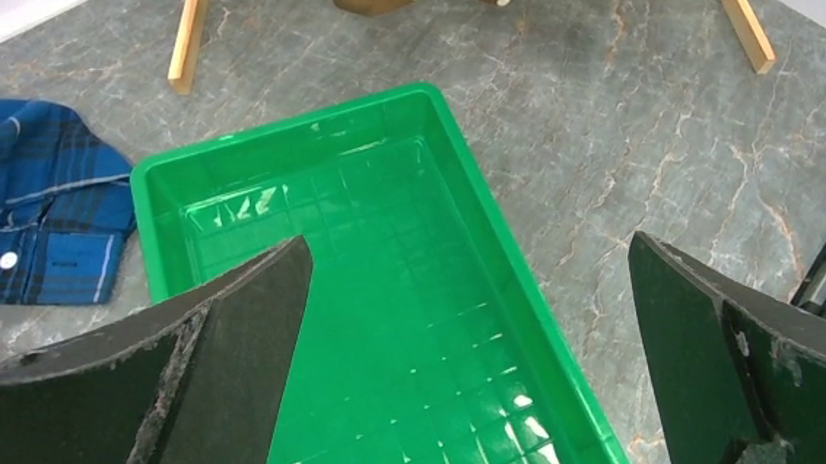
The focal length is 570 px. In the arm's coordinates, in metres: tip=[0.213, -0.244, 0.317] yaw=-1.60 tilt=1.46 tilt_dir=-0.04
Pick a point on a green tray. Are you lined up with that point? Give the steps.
Green tray: pixel (439, 406)
Where the gripper would land, going straight down: (442, 441)
Error right in the picture ≈ -0.002 m
Error up in the picture ≈ 0.023 m
Picture right, in the arm's axes = (cos(yaw), sin(yaw)) = (cos(-1.60), sin(-1.60)) = (-0.029, -1.000)
Picture up, in the arm's axes = (-sin(yaw), cos(yaw)) = (1.000, -0.029)
Move = error right × picture right + error up × picture up = -0.002 × (-0.029, -1.000) + 0.023 × (1.000, -0.029) = (0.023, 0.001) m
Target = tip + move = (0.213, -0.244) + (0.023, 0.001) = (0.236, -0.243) m
Distance to move = √(0.023² + 0.001²) = 0.023 m
Lined up (within 0.02 m)? 0.023 ≥ 0.02, so no
